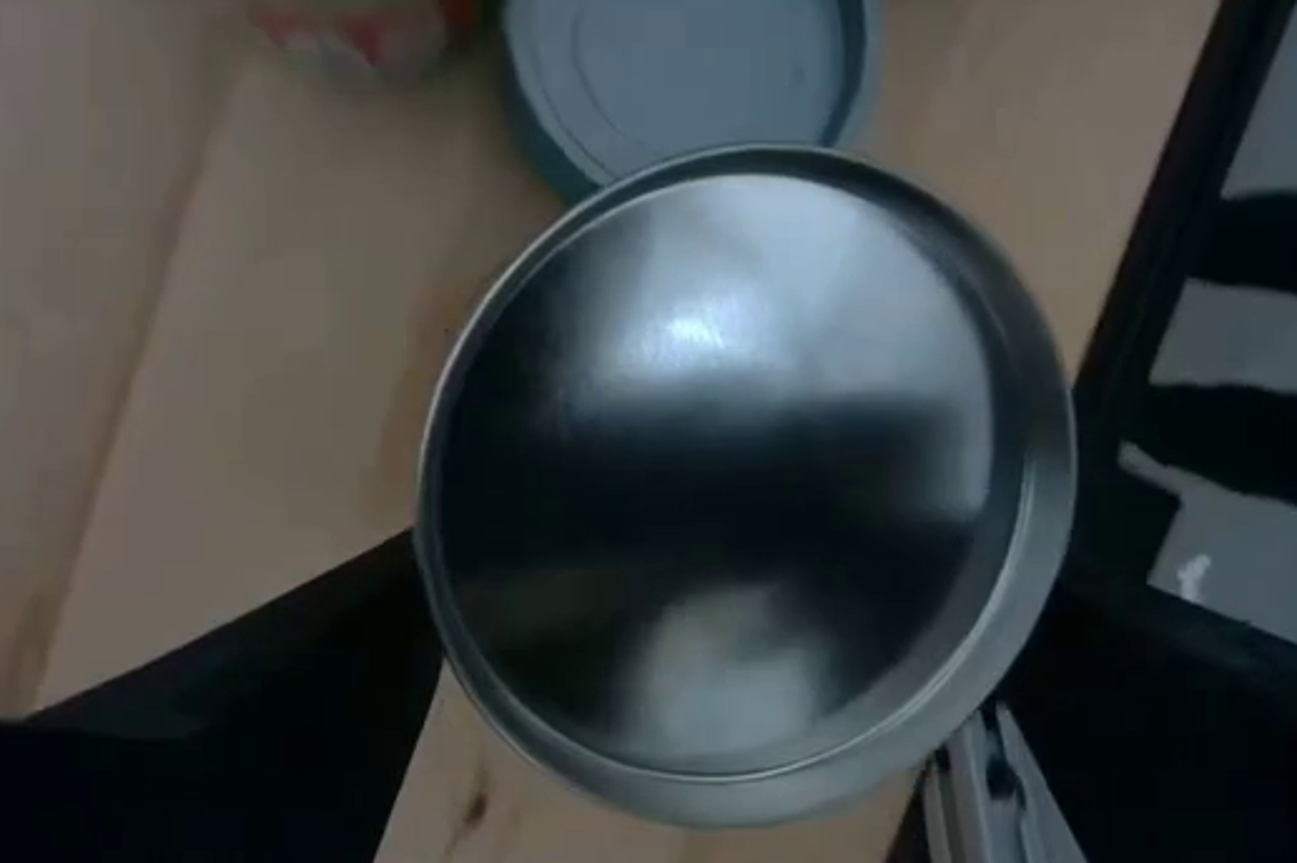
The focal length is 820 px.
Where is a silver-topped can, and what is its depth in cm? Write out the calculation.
Pixel: (746, 470)
Edge pixels: (580, 789), (908, 185)
Apparent span = √((908 − 580)² + (789 − 185)²) = 687 px
Real span ≈ 6.7 cm
Depth = focal length × real span ÷ apparent span = 820 × 6.7 ÷ 687 = 8.0 cm
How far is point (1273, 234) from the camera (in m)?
0.202
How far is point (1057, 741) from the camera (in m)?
0.088
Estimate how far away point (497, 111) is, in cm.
15.3
